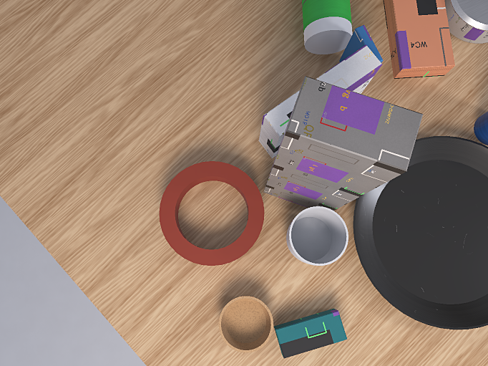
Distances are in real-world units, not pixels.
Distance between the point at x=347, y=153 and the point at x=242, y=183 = 0.197 m
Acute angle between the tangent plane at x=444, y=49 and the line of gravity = 90°
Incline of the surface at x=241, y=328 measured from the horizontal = 0°
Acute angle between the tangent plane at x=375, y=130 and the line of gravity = 90°
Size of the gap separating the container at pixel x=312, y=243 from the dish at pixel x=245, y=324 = 0.055 m
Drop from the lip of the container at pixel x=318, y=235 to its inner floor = 0.048 m
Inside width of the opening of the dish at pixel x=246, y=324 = 0.050 m
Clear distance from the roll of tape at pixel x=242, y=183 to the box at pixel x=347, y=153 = 0.006 m
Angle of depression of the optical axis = 79°
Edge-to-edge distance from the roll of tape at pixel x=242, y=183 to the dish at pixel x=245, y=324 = 0.035 m
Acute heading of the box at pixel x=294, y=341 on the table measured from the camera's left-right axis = 16°
